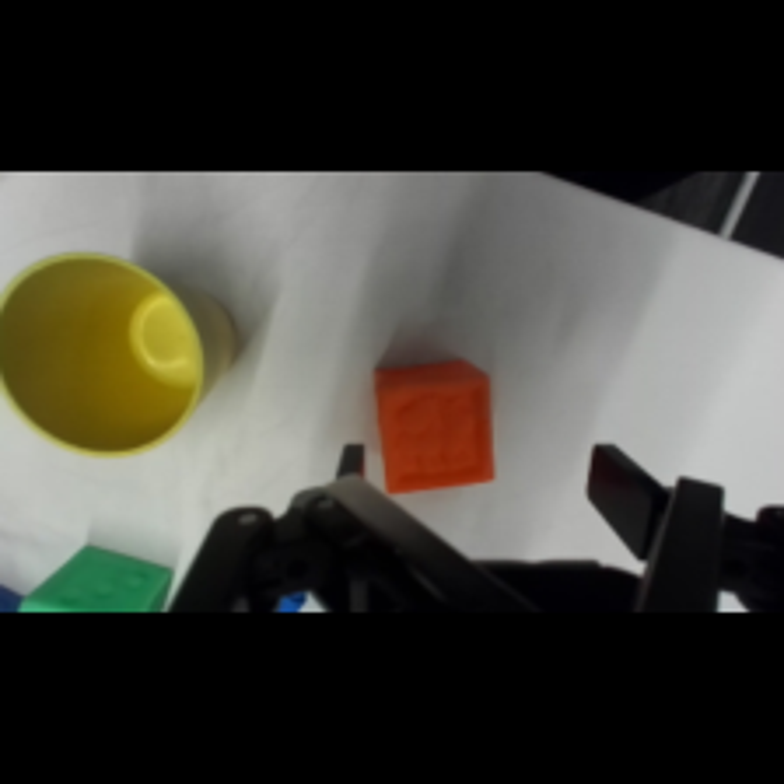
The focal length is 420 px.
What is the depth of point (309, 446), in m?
0.255
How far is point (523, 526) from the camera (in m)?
0.275
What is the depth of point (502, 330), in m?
0.248
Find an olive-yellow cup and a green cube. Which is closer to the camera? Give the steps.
Olive-yellow cup: pixel (103, 358), depth ≈ 21.2 cm
Green cube: pixel (92, 582), depth ≈ 23.8 cm
Comparison: 21.2 < 23.8
Closer: olive-yellow cup
